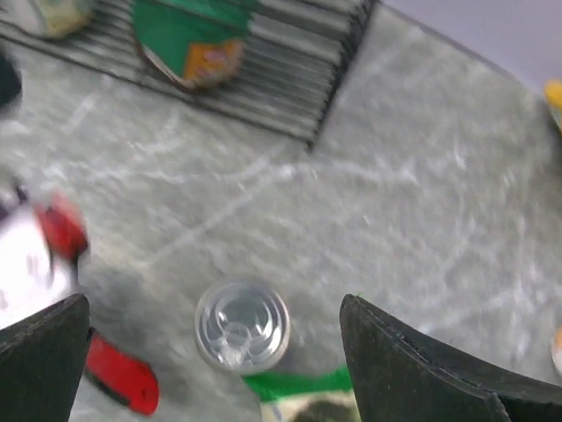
1. Between saying the green snack bag located at x=190, y=30 is on the photo's right and saying it is on the photo's left, which is the mistake, the second or the first?
A: the first B: the second
A
2. If the photo were mistakenly rotated 180 degrees and then flipped top-to-bottom, which side of centre would the green snack bag located at x=190, y=30 be on, left or right?
A: left B: right
B
